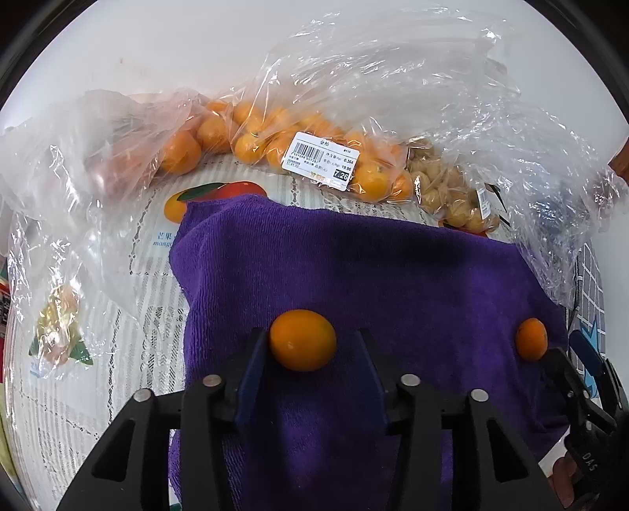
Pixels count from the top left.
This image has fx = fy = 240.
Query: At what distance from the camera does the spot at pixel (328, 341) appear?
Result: 0.113 m.
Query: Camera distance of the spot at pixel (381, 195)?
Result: 0.188 m.
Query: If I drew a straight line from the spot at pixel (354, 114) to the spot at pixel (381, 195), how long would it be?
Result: 0.082 m.
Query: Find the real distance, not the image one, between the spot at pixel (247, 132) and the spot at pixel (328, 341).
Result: 0.183 m.
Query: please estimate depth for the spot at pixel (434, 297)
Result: 0.167 m.
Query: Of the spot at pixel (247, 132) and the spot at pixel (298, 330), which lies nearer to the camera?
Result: The spot at pixel (298, 330).
